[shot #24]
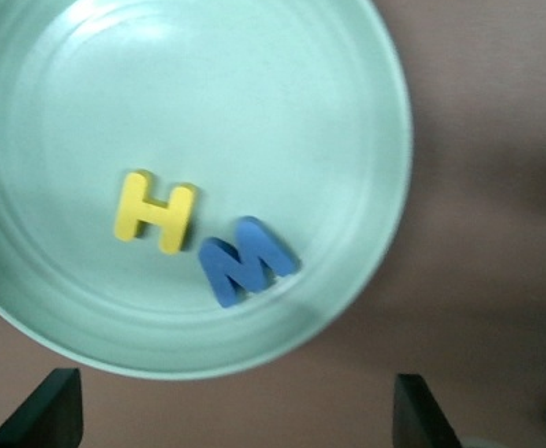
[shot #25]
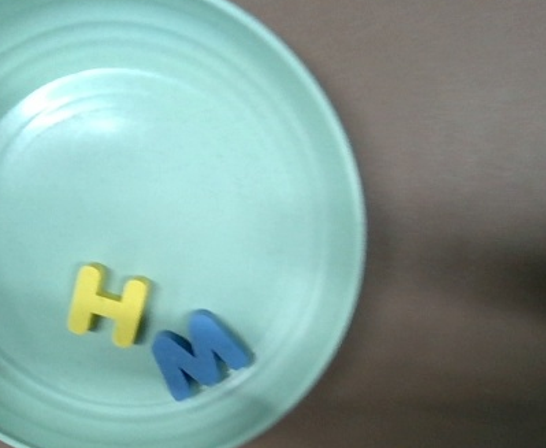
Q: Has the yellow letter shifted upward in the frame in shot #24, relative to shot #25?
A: yes
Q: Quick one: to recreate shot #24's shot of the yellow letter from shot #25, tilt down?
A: yes
